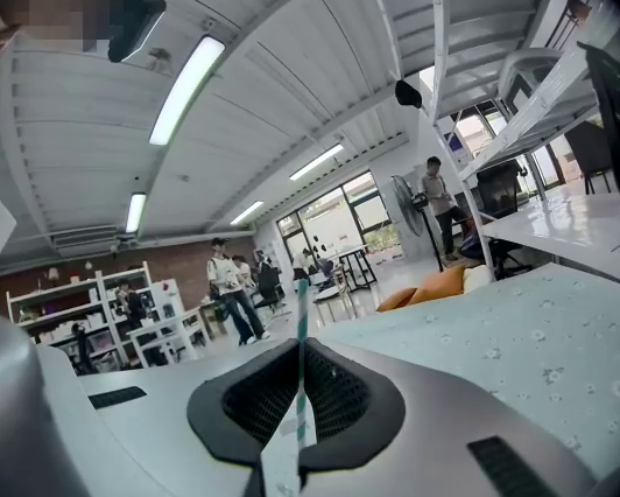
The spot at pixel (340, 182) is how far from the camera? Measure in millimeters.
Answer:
~4491 millimeters
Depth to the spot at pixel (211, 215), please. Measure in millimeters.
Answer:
~4282 millimeters
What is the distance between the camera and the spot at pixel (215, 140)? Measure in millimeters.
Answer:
~2112 millimeters
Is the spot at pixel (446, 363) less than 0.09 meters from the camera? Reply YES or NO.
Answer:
NO
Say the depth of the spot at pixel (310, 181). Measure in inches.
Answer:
~183.4 inches
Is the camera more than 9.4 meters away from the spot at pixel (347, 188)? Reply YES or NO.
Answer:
NO
